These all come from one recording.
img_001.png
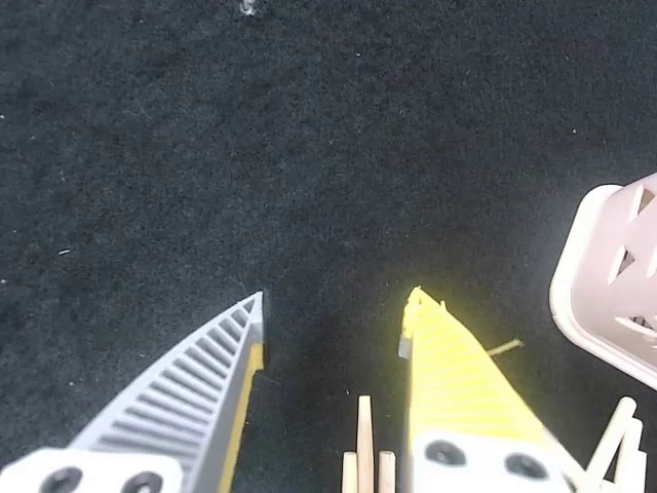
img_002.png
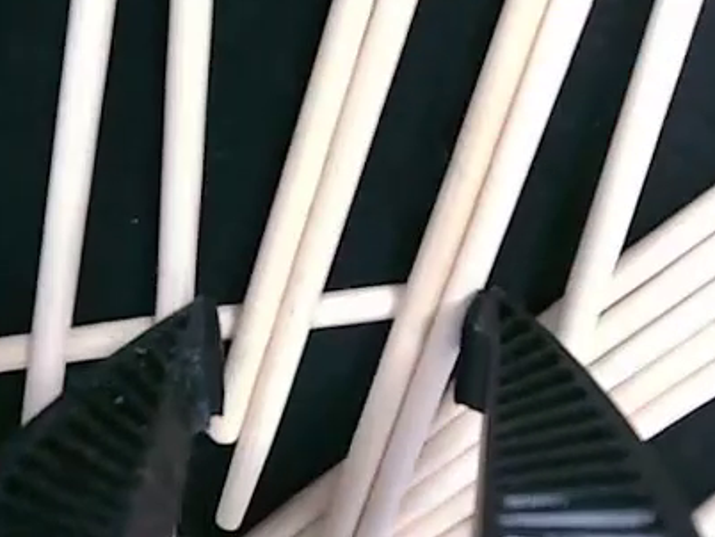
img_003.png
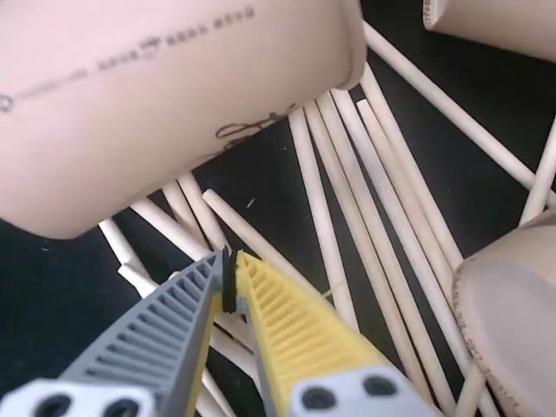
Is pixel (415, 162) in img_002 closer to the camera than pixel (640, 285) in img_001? Yes.
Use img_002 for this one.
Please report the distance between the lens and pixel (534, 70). 0.120 m.
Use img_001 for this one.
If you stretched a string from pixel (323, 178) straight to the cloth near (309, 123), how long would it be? 0.024 m.
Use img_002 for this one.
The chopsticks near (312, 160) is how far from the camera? 0.123 m.
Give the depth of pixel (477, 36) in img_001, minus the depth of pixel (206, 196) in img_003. 0.076 m.
